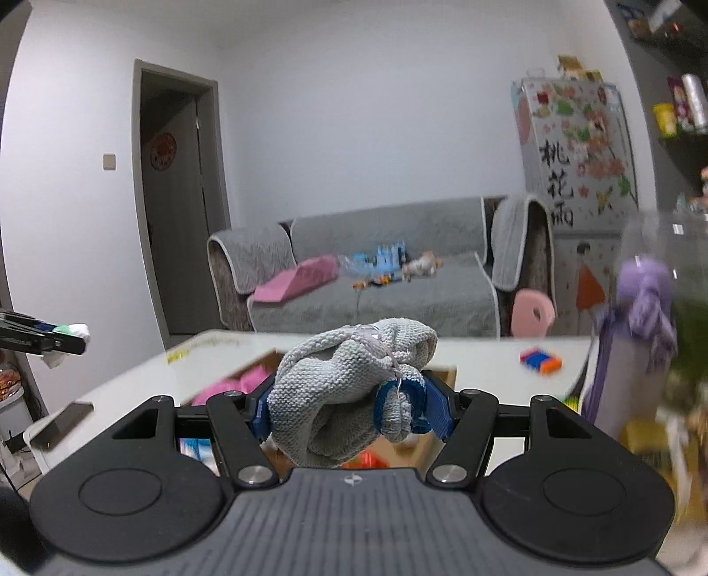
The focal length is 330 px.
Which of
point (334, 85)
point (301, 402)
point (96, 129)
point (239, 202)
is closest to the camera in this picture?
point (301, 402)

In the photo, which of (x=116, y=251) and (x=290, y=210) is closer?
(x=116, y=251)

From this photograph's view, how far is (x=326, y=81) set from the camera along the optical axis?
1752 millimetres

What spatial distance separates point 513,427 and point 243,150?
2.40 meters

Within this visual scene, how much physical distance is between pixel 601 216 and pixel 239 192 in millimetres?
2193

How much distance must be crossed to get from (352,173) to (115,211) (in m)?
1.38

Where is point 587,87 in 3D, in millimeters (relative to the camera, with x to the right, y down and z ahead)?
(1013, -931, 917)

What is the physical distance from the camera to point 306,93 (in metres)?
1.81

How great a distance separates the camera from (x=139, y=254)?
1502 millimetres

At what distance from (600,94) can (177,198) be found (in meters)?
2.71

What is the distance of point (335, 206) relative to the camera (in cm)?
197.5

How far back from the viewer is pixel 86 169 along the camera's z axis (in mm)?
1121

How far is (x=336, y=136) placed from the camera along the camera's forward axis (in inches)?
72.66

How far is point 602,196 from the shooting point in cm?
105.2

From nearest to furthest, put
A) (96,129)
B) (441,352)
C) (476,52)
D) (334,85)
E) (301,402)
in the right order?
(301,402), (441,352), (96,129), (476,52), (334,85)

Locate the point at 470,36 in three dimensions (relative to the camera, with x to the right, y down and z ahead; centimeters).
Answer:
(69.7, -158.7, 139.2)

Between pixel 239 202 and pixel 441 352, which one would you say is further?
pixel 239 202

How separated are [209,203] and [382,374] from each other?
240.4 cm

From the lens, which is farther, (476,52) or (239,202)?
(239,202)

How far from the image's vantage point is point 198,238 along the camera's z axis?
2208 millimetres

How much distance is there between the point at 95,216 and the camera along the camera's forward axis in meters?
1.22

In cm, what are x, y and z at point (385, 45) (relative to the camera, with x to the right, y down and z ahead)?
(19.7, -158.5, 156.9)

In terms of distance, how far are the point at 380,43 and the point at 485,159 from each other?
985mm
